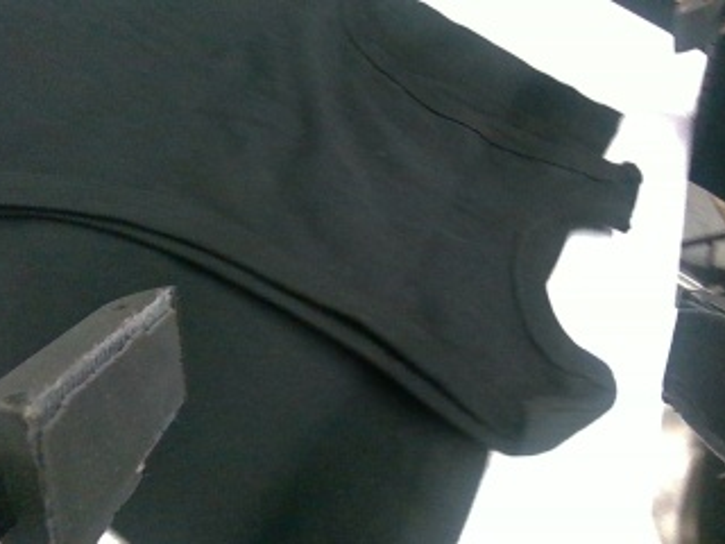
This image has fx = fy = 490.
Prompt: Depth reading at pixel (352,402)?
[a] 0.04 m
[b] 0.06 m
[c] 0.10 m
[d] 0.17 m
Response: d

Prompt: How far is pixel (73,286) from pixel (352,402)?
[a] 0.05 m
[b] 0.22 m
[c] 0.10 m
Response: c

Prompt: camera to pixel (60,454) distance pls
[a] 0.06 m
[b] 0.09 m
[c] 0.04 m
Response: a

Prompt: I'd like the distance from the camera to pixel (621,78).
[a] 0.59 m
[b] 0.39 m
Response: b

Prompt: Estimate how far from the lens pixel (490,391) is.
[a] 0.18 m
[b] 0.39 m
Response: a

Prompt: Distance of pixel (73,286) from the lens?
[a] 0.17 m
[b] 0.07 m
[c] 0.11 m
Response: a

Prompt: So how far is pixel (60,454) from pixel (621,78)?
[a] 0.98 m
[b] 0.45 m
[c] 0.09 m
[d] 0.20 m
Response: b

